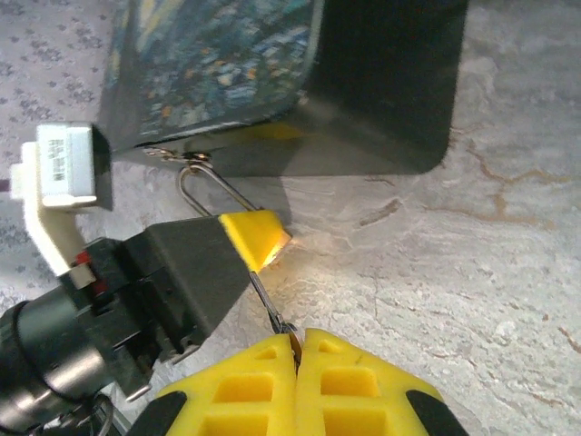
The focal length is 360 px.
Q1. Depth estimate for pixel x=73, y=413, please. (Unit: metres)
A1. Approximately 0.171 metres.

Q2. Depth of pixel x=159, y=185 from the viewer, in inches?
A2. The depth is 15.3 inches.

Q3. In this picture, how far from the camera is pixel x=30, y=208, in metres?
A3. Somewhere near 0.159 metres.

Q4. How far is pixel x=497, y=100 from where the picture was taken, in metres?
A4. Approximately 0.137 metres.

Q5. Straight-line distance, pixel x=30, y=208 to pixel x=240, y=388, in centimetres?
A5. ~14.4 centimetres

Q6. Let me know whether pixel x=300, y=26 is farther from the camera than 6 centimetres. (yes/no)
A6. yes

